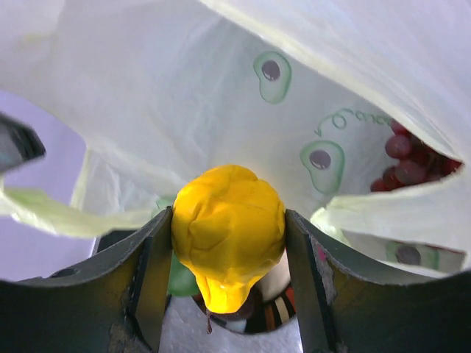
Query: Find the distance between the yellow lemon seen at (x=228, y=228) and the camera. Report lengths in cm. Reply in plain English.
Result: The estimated depth of the yellow lemon seen at (x=228, y=228) from the camera is 12.5 centimetres.
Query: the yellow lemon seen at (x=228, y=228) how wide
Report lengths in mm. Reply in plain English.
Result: A grasp on the yellow lemon seen at (x=228, y=228) requires a jaw opening of about 55 millimetres.
